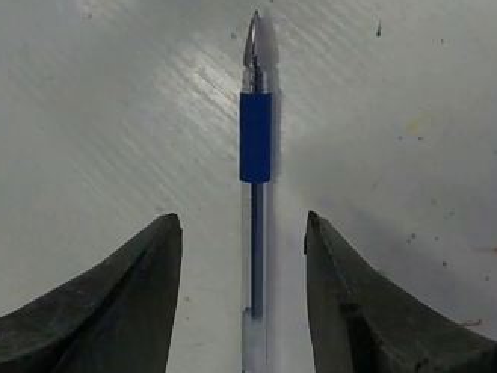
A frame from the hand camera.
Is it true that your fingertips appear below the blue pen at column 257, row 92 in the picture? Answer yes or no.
Yes.
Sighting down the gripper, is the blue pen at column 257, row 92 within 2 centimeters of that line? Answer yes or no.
Yes
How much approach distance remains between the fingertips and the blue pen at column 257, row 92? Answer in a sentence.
In the pointing direction, the distance still to close between the jaws and the blue pen at column 257, row 92 is 0.057 meters.
